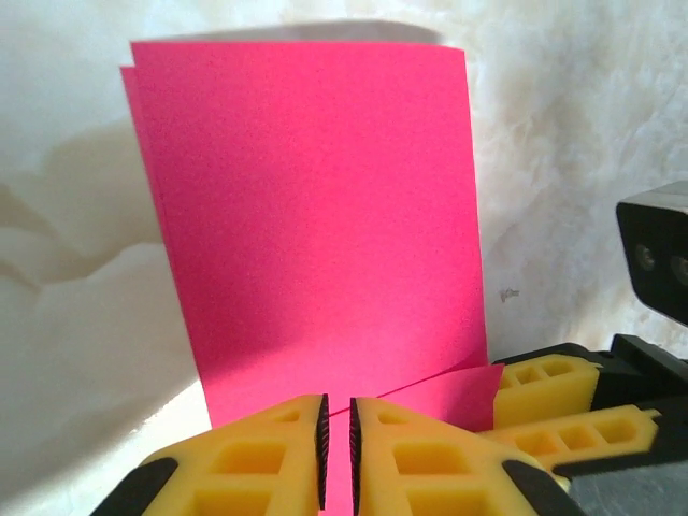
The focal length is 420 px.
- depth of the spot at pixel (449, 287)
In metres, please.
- 0.152 m.
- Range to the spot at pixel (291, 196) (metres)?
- 0.107 m.
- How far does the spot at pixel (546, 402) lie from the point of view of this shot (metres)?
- 0.153 m.
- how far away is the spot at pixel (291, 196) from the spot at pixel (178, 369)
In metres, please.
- 0.050 m.
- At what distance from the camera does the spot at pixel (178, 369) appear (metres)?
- 0.099 m.
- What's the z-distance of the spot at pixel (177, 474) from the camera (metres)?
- 0.060 m.
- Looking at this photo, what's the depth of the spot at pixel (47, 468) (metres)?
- 0.085 m.
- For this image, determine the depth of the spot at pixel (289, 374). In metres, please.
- 0.117 m.
